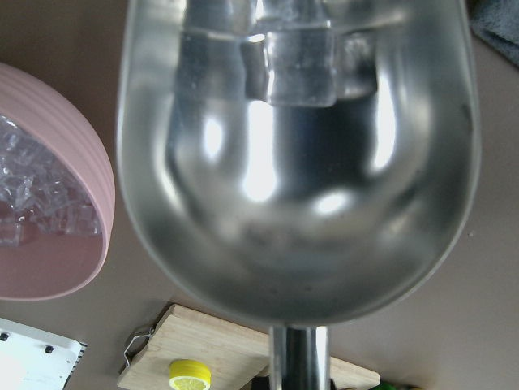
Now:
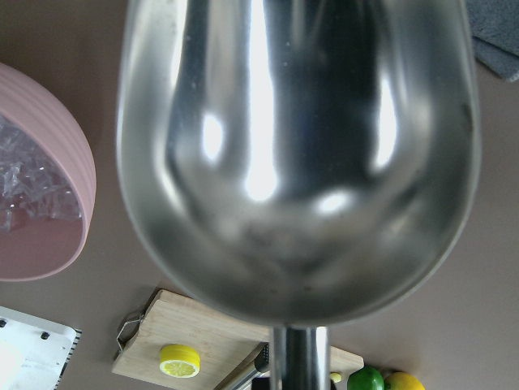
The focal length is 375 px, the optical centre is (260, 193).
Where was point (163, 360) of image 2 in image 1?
[172, 376]
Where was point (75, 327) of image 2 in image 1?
[80, 340]
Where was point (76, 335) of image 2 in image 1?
[81, 348]
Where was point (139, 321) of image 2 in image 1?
[149, 336]
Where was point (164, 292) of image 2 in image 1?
[176, 306]
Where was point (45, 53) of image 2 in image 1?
[63, 57]
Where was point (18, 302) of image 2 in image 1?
[21, 315]
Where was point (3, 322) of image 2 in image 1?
[5, 335]
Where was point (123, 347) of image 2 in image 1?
[130, 361]
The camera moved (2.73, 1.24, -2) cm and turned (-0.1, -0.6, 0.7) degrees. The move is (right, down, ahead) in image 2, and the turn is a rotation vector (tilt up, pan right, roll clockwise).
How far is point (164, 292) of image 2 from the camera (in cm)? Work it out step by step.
In image 1: (176, 306)
Lens distortion: small
With the camera's turn undone = (176, 306) rotated by (0.1, 0.6, -0.7) degrees = (182, 306)
Shift in x = 182 − 164 = 18 px
Pixels from centre = 182 − 260 = -78 px
Depth = (focal length × move right − pixels from centre × move ahead) ÷ shift = (375 × 2.73 − (-78) × (-2)) ÷ 18 = (1023.75 − 156) ÷ 18 = 867.75 ÷ 18 = 48.2 cm
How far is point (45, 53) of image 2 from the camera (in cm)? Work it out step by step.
In image 1: (63, 57)
Lens distortion: small
With the camera's turn undone = (63, 57) rotated by (0.1, 0.6, -0.7) degrees = (66, 59)
Shift in x = 66 − 45 = 21 px
Pixels from centre = 66 − 260 = -194 px
Depth = (focal length × move right − pixels from centre × move ahead) ÷ shift = (375 × 2.73 − (-194) × (-2)) ÷ 21 = (1023.75 − 388) ÷ 21 = 635.75 ÷ 21 = 30.3 cm
